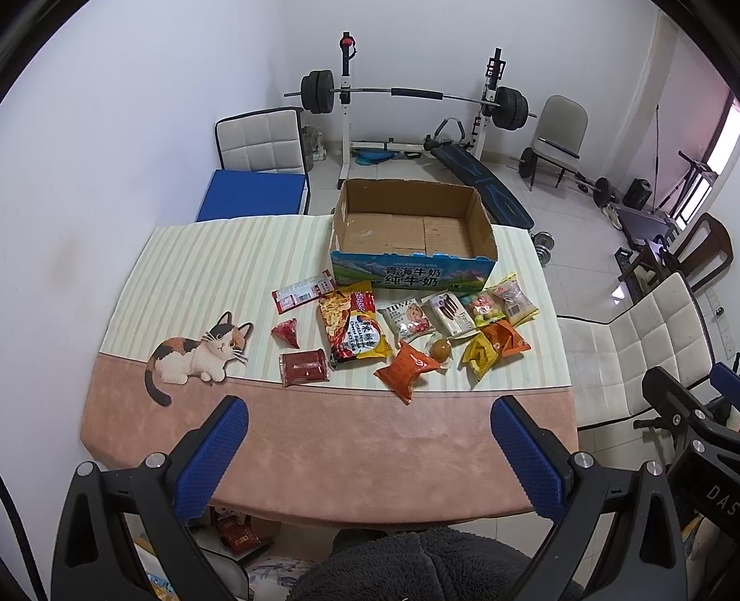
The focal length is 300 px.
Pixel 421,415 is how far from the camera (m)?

0.510 m.

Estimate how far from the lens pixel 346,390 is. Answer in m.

0.535 m.

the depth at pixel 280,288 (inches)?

25.9 in.

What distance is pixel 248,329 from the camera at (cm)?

60.2 cm.

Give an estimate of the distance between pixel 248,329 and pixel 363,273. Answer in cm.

27.8 cm.

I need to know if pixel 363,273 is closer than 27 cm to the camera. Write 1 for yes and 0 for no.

0

